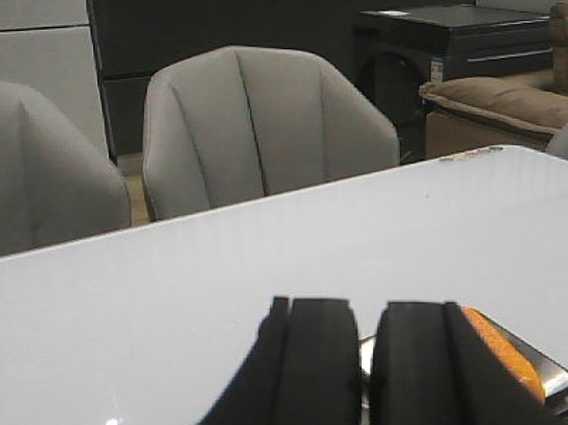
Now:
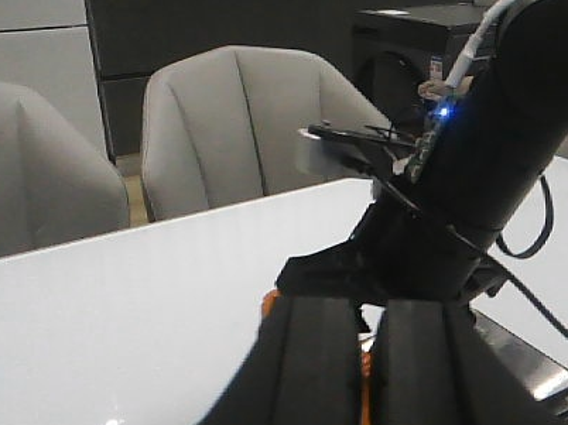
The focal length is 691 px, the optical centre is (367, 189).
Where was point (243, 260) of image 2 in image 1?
[244, 260]
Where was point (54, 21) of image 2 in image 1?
[55, 21]
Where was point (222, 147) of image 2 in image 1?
[223, 147]
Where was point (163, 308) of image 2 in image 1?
[163, 307]
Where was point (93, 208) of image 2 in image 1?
[94, 207]
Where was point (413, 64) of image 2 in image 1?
[414, 65]
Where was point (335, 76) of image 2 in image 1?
[336, 77]
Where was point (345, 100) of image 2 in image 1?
[346, 101]
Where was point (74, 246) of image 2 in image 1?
[75, 245]
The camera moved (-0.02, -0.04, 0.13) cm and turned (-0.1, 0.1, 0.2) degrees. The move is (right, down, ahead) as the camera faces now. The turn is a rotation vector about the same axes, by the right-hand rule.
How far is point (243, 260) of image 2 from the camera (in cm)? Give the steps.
Match in image 1: (244, 260)
Lens distortion: small
With the camera's turn undone = (244, 260) rotated by (0.1, -0.1, -0.2) degrees = (243, 259)
Parallax in y = 259 - 260 = -1 px, too small to triangulate
Estimated depth: about 80.9 cm
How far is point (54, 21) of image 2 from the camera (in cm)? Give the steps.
Match in image 1: (55, 21)
Lens distortion: small
With the camera's turn undone = (55, 21) rotated by (0.1, -0.1, -0.2) degrees = (53, 21)
Parallax in x = 53 - 54 = -1 px, too small to triangulate
Estimated depth: about 292.5 cm
